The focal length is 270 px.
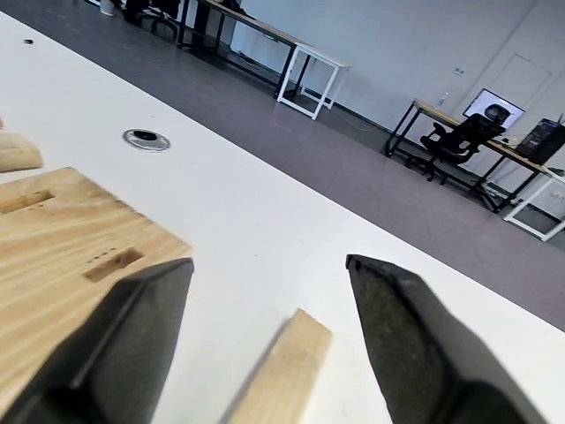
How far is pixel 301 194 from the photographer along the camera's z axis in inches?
15.74

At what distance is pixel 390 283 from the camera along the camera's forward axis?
0.227ft

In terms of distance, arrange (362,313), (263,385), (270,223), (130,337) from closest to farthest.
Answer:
(130,337) → (362,313) → (263,385) → (270,223)

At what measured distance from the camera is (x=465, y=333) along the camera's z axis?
5.9cm

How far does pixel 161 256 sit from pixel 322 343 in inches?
5.40

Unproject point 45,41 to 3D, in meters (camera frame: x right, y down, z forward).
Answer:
(-0.430, -0.347, 0.479)

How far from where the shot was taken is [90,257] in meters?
0.182

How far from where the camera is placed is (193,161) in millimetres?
363

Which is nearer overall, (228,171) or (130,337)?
(130,337)

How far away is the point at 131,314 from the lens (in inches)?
2.41

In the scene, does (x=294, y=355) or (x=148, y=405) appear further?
(x=294, y=355)

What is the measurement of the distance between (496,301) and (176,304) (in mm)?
447

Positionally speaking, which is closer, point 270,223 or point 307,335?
point 307,335

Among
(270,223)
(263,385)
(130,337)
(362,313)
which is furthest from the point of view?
(270,223)

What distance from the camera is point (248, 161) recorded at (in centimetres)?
41.5

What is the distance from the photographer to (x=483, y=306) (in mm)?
351

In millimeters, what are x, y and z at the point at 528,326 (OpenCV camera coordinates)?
(333, 128, 356)

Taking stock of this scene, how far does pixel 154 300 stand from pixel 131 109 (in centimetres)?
42.8

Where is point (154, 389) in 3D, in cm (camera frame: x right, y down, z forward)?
(-3.3, 4.2, 7.0)

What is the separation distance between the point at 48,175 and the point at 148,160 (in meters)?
0.115

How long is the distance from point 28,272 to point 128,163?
7.28 inches

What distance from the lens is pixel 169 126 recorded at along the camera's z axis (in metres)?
0.406
